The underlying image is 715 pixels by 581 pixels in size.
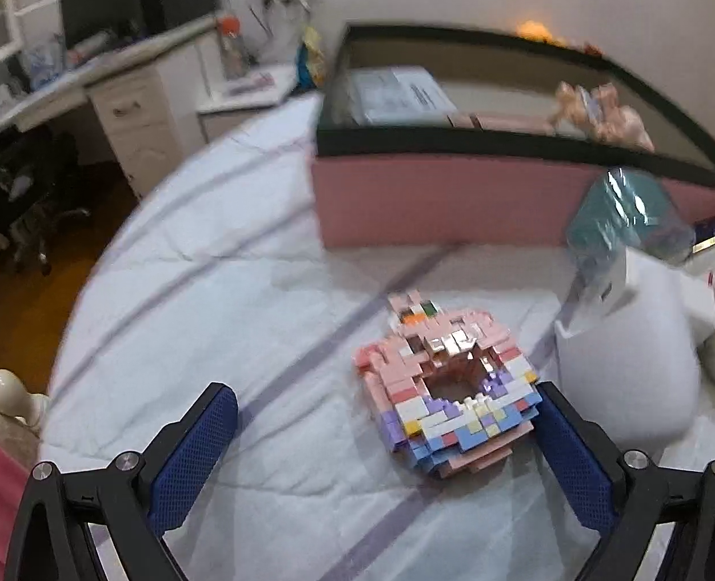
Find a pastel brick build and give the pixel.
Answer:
(445,394)

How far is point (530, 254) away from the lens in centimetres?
14.7

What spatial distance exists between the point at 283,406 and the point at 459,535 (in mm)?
69

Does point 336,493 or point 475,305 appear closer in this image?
point 336,493

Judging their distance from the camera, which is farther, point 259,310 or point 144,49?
point 144,49

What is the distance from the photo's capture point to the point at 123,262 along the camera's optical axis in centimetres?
15.7

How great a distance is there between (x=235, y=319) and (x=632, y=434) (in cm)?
14.0

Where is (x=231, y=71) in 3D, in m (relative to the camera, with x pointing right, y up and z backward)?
(-0.485, 0.811, -1.073)

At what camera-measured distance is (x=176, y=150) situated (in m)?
0.944

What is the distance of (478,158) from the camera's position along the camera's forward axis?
117mm

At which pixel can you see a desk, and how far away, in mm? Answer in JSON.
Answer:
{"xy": [119, 62], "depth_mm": 674}

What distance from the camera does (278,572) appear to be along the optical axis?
0.076m

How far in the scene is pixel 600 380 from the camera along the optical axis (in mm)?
80

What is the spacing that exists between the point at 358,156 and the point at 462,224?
0.053 meters

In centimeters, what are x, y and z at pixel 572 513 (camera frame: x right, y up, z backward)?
(6.7, -7.2, -8.0)

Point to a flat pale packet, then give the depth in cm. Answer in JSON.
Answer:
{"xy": [399, 94], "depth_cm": 18.2}

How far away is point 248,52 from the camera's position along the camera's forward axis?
1.111 metres

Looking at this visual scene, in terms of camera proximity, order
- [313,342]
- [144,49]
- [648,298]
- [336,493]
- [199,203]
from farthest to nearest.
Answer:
[144,49]
[199,203]
[313,342]
[336,493]
[648,298]

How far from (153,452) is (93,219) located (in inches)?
72.76

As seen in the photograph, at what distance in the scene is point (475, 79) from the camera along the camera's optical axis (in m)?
0.281
